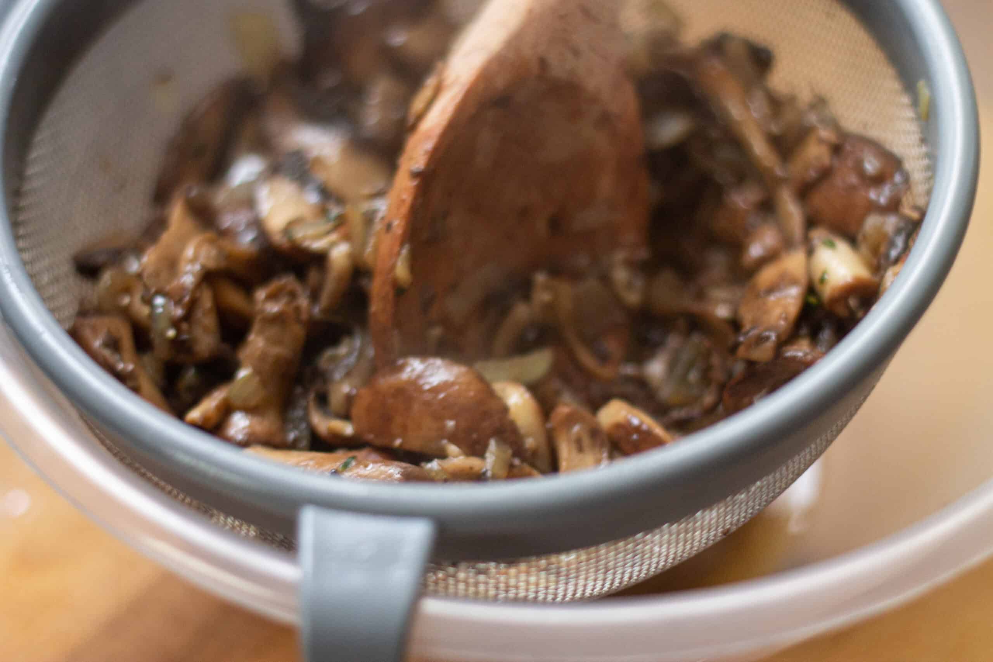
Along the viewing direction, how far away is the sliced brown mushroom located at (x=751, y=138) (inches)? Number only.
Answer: 8.3
